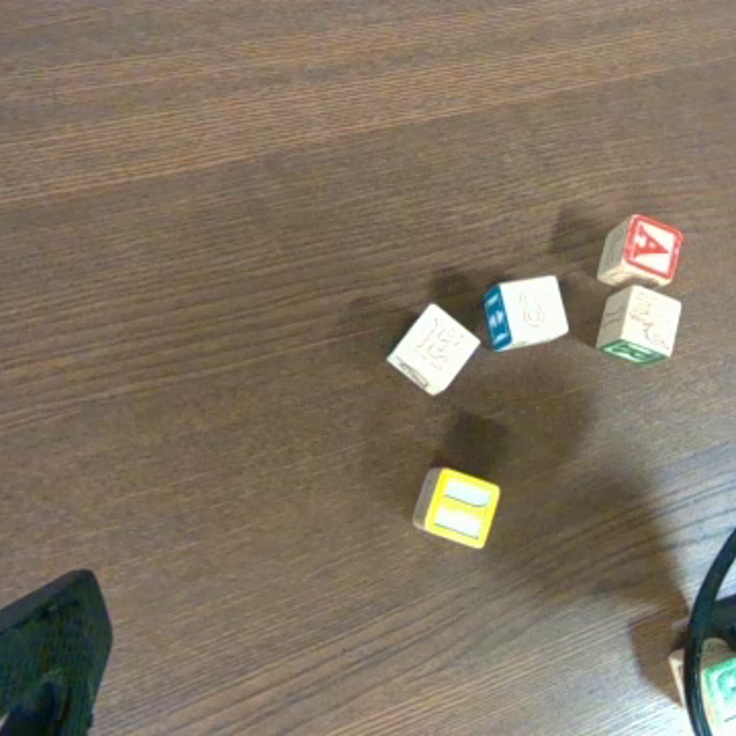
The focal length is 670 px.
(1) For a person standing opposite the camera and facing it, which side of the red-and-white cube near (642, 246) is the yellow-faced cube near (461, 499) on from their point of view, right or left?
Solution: right
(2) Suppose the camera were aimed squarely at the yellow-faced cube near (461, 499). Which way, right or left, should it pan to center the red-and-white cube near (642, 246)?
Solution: right
